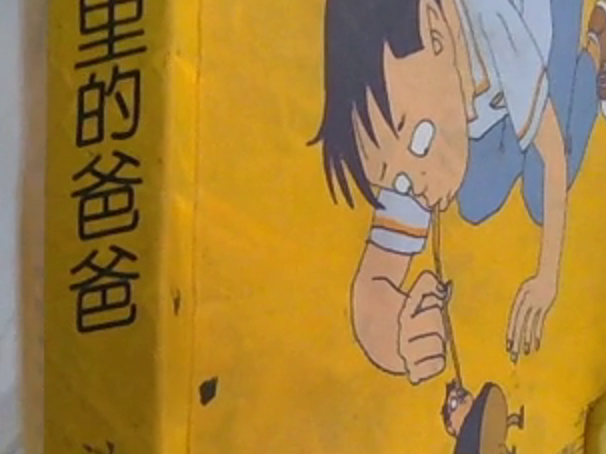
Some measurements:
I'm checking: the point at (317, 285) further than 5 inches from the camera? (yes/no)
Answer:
no
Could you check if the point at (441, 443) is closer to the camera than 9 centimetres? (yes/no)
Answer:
no
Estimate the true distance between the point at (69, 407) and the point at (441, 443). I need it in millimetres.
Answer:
about 62 millimetres
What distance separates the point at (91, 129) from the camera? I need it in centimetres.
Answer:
about 6.6 centimetres
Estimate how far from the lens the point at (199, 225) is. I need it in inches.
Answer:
about 2.8 inches
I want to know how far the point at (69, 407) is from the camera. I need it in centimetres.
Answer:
about 6.5 centimetres
